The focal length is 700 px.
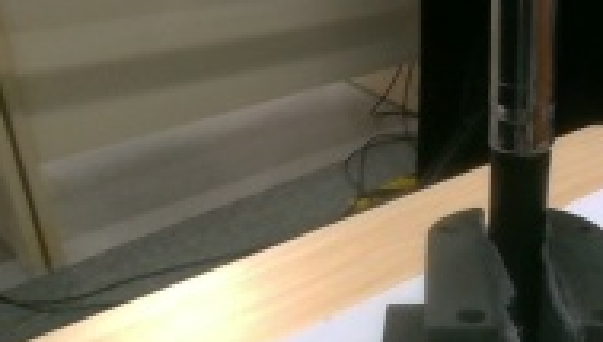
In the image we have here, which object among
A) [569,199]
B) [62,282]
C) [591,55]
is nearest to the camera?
[569,199]

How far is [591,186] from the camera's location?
54.1 cm

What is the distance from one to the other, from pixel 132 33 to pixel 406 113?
0.980 meters

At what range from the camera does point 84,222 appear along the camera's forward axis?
167.3 cm

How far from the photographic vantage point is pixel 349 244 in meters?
0.480

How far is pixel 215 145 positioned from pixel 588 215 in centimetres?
156.4

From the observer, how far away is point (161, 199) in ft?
5.765

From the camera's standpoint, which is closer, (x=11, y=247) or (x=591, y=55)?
(x=591, y=55)

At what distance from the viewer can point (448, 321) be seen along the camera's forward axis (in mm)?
74

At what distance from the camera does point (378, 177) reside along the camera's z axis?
1.945 metres

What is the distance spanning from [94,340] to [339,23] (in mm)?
1437

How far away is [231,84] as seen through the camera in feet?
5.347

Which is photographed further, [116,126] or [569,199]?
[116,126]

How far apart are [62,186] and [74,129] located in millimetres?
341

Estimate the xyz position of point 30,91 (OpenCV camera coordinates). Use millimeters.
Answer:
(-470, -138, 1370)

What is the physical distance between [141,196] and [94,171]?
0.449ft

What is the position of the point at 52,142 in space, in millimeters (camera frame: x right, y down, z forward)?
(-456, -50, 1435)

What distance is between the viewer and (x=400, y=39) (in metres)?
1.914

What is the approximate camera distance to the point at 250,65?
164.1 centimetres

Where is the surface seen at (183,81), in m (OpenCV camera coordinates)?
(-0.236, -0.185, 1.554)

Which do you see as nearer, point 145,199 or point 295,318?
point 295,318

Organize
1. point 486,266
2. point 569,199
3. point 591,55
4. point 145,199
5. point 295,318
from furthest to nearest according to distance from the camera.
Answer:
point 145,199
point 591,55
point 569,199
point 295,318
point 486,266
